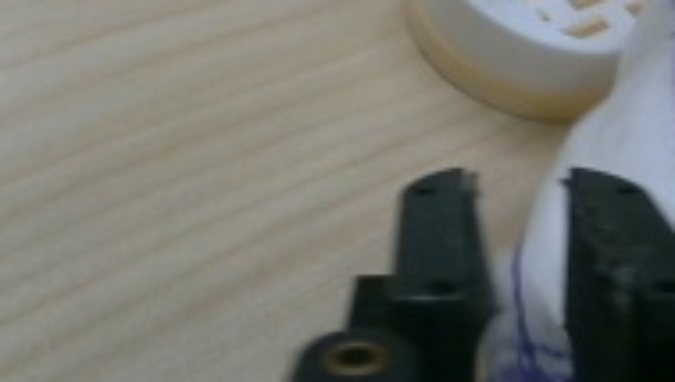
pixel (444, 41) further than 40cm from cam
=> No.
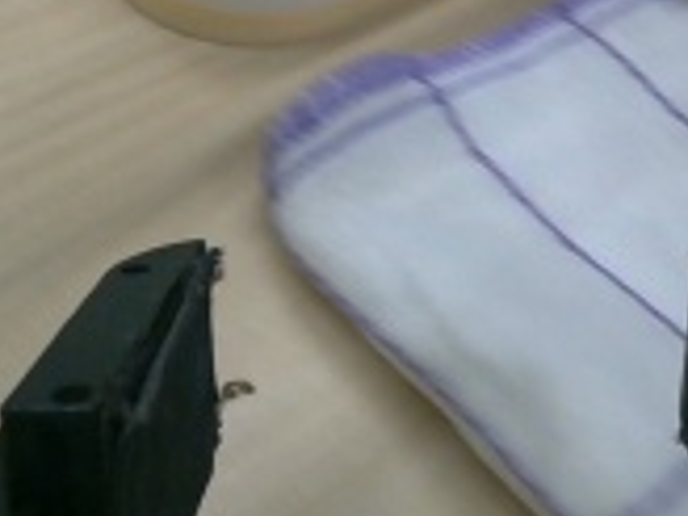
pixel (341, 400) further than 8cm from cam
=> Yes.
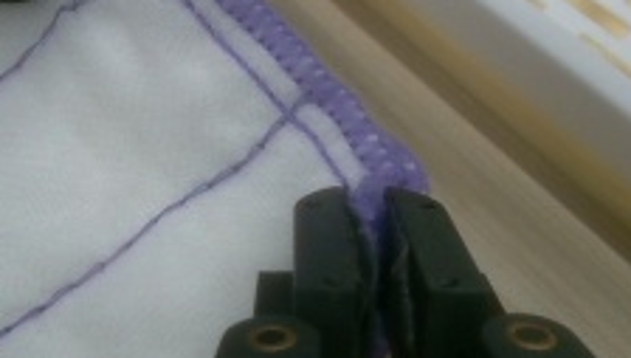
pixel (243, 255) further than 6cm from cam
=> Yes.
